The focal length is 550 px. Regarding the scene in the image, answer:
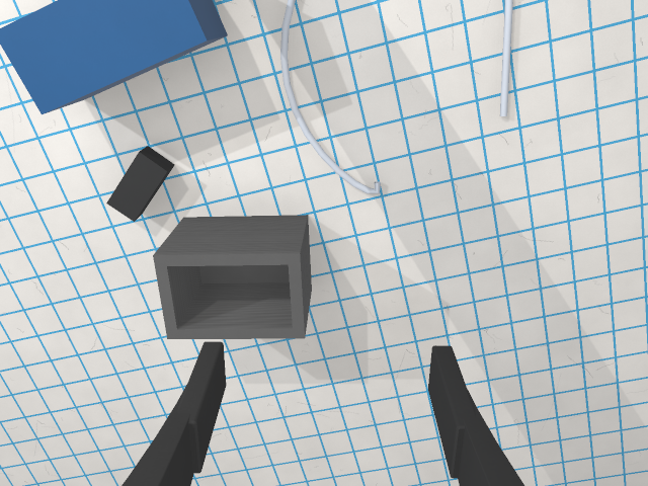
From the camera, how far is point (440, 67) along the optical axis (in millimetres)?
371

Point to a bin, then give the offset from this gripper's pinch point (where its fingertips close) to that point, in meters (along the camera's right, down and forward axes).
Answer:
[236, 288], offset (-0.069, -0.002, 0.265)

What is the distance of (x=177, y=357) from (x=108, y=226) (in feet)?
0.415

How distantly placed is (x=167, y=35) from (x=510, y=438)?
0.424m

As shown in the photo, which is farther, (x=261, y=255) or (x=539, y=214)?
(x=539, y=214)

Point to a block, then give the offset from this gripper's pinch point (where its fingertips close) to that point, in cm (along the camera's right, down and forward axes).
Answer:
[102,44], offset (-12.8, -15.1, 15.3)

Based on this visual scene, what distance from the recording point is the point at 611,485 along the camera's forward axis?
506 millimetres

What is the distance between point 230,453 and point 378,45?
376 millimetres

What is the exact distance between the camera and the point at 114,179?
1.353ft

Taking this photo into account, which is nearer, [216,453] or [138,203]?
[138,203]

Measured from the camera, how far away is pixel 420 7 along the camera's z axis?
357mm

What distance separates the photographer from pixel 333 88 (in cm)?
37.9

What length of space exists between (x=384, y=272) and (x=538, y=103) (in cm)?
16.3

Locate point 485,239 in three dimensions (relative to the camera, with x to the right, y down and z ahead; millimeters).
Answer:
(122, -3, 417)

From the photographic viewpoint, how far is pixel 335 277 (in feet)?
1.430

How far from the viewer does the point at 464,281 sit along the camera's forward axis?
43.2 centimetres

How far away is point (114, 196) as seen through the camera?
15.69 inches

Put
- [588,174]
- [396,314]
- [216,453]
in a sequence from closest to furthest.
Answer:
[588,174]
[396,314]
[216,453]

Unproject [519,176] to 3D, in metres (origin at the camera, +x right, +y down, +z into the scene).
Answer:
(0.140, -0.048, 0.397)
